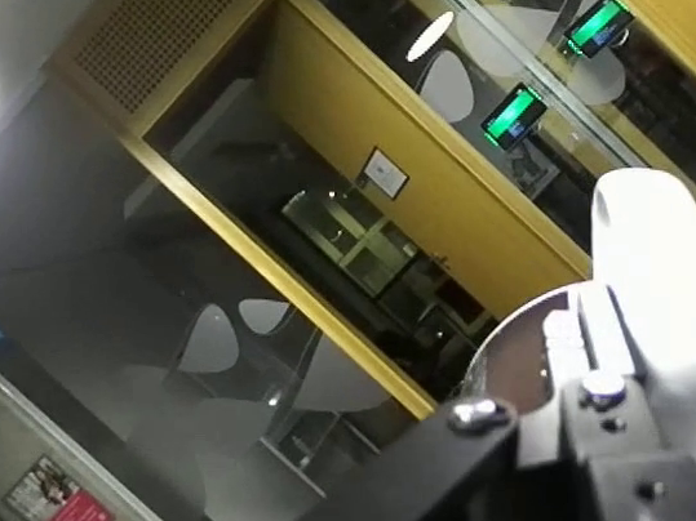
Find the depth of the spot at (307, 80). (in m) It's about 4.39 metres away.
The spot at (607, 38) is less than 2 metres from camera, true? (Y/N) N
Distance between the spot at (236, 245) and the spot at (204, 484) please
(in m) They're about 1.37 metres apart.
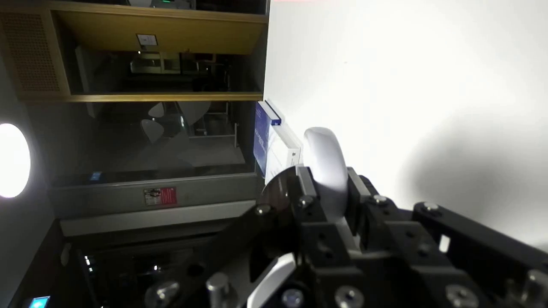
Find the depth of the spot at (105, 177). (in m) It's about 4.21 metres away.
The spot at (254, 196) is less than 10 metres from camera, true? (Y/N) Y
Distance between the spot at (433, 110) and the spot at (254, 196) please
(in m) They're about 4.51 metres apart.
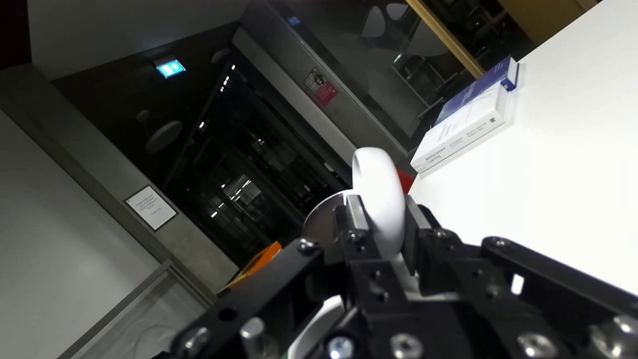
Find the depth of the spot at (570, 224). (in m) It's about 0.36 metres away.
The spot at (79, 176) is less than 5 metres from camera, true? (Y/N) Y
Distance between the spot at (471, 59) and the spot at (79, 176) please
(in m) They're about 3.70 metres apart.
